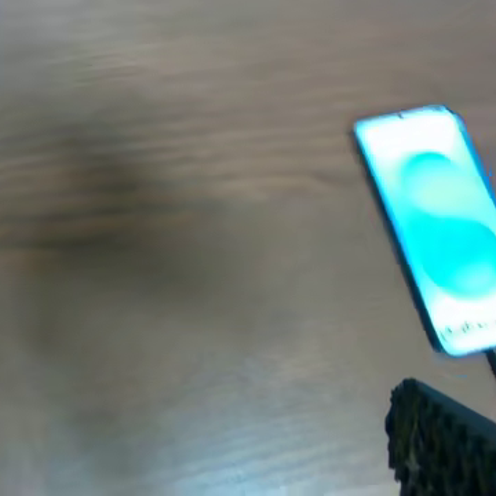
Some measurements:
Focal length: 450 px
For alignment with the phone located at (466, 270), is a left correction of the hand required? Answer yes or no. no
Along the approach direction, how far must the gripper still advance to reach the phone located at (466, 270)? ~17.1 cm
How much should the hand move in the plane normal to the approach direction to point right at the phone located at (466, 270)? right 17.6 cm, then down 6.1 cm
